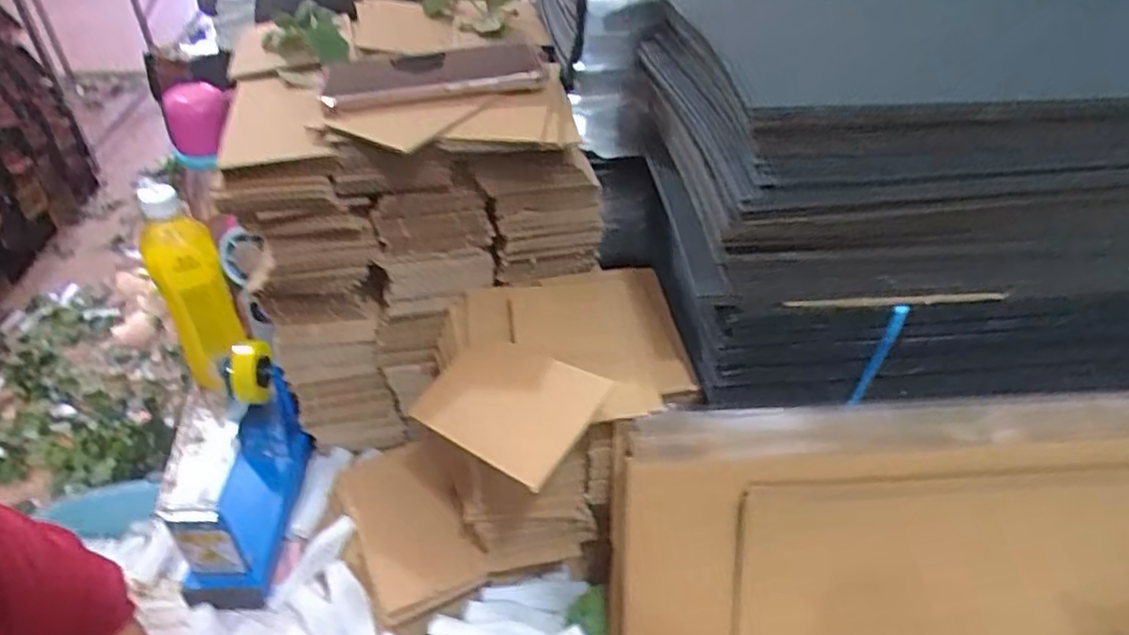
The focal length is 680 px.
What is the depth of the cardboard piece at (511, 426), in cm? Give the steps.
Opposite edges: (451, 362), (578, 440)
Actual size ≈ 9.8 cm
Apparent size = sqrt((578 - 451)^2 + (440 - 362)^2) = 149 px
Depth = focal length * actual size / apparent size = 680 * 9.8 / 149 = 44.7 cm
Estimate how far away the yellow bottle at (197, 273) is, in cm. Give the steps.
Opposite edges: (142, 183), (224, 388)
Actual size ≈ 21.8 cm
Apparent size = sqrt((224 - 142)^2 + (388 - 183)^2) = 221 px
Depth = focal length * actual size / apparent size = 680 * 21.8 / 221 = 67.1 cm
